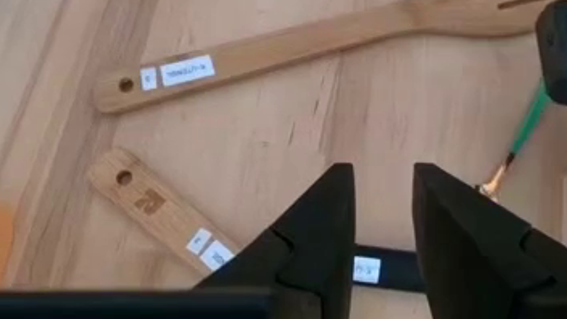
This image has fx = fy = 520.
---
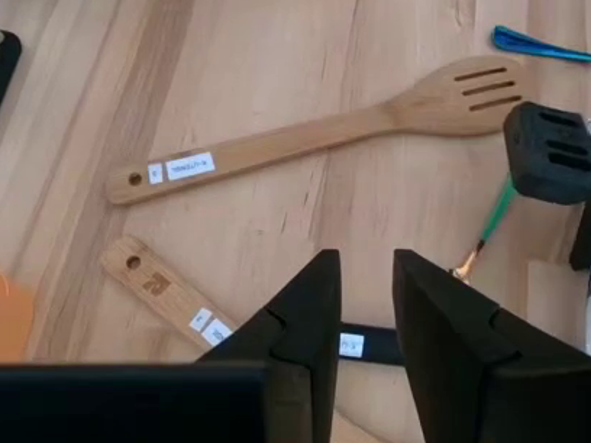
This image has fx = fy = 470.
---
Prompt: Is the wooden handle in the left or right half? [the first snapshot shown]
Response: left

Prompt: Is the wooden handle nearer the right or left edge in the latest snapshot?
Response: left

